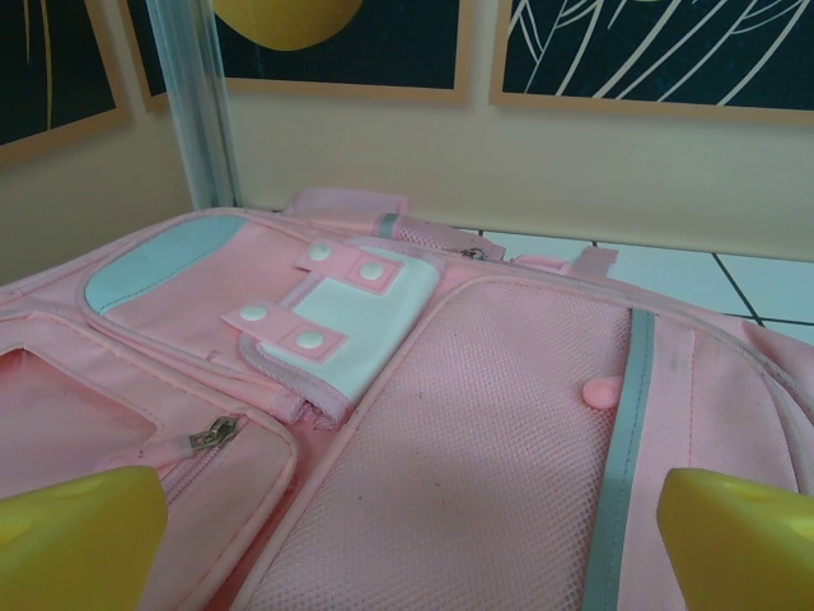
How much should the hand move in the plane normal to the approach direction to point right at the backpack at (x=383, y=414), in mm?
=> 10 mm to the left, then 48 mm down
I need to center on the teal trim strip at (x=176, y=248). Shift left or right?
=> left
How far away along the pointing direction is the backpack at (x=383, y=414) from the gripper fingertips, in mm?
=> around 84 mm
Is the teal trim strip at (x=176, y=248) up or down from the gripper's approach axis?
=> down
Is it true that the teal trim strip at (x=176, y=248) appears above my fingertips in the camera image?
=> yep
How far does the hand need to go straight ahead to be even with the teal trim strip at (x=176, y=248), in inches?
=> around 7.7 in
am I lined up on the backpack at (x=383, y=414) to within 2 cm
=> nope
